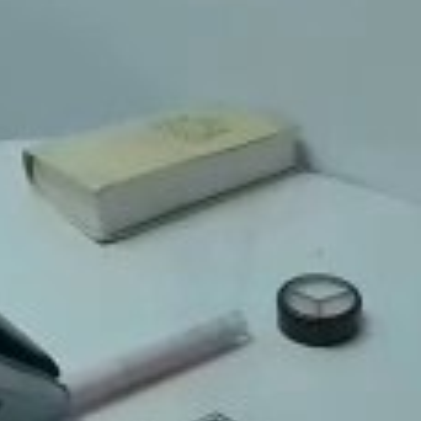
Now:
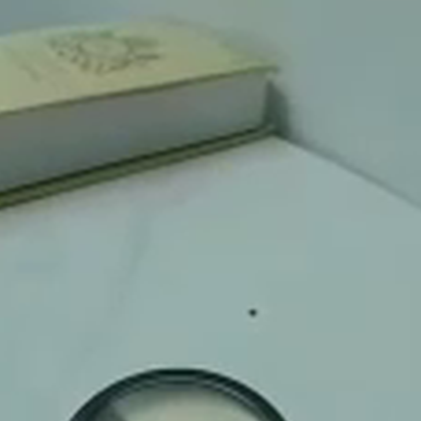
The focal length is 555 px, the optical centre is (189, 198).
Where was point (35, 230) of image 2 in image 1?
[184, 236]
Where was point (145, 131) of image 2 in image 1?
[230, 175]
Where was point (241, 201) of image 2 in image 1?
[297, 208]
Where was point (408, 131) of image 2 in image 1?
[388, 154]
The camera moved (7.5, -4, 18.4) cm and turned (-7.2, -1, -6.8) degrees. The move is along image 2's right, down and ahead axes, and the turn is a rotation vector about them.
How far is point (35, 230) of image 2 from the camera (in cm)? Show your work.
Match in image 1: (184, 236)
Lens distortion: small
With the camera's turn undone = (184, 236) rotated by (7.2, 1, 6.8) degrees = (193, 166)
Disparity in x = 193 - 35 = 158 px
Pixels from centre = 193 - 189 = 4 px
Depth = (focal length · move right - pixels from centre · move ahead) / disparity = (555 · 7.5 - 4 · 18.4) / 158 = (4162.5 - 73.6) / 158 = 4088.9 / 158 = 25.9 cm
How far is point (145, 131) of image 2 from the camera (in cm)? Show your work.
Match in image 1: (230, 175)
Lens distortion: small
With the camera's turn undone = (230, 175) rotated by (7.2, 1, 6.8) degrees = (247, 110)
Disparity in x = 247 - 145 = 102 px
Pixels from centre = 247 - 189 = 58 px
Depth = (focal length · move right - pixels from centre · move ahead) / disparity = (555 · 7.5 - 58 · 18.4) / 102 = (4162.5 - 1067.2) / 102 = 3095.3 / 102 = 30.3 cm
